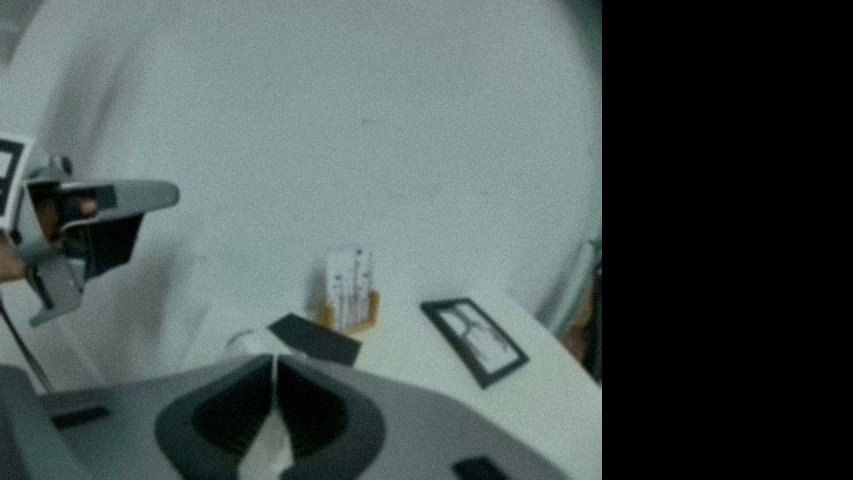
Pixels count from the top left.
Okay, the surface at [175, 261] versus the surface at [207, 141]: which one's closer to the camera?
The surface at [207, 141] is the nearer one.
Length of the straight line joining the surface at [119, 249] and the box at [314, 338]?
Around 241 mm, point to point.
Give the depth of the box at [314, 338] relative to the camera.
Looks like 207 mm.
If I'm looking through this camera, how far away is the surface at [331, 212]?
I'd say 280 mm.
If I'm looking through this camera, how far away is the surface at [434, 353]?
229 mm or so.
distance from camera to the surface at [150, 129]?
Approximately 212 mm.
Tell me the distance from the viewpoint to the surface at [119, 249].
Roughly 133 mm from the viewpoint.
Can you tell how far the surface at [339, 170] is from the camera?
The surface at [339, 170] sits about 263 mm away.
